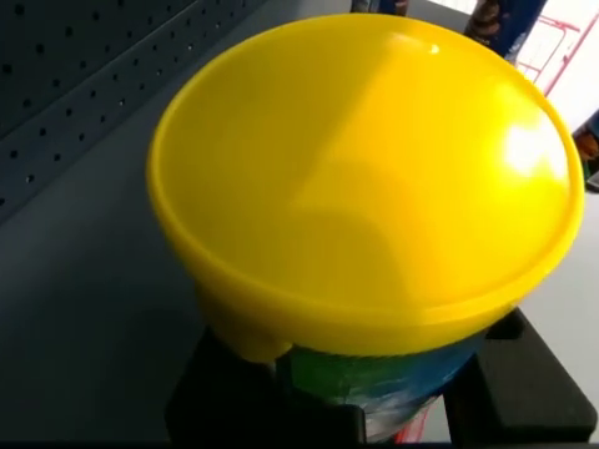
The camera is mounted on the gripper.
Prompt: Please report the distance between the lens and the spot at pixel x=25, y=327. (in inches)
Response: 9.9

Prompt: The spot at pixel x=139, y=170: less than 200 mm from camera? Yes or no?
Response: No

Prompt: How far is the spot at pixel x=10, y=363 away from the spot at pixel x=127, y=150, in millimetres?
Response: 177

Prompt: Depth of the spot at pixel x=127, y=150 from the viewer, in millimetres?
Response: 344

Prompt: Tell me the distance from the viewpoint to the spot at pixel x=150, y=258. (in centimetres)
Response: 28.5

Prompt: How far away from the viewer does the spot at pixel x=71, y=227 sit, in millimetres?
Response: 294

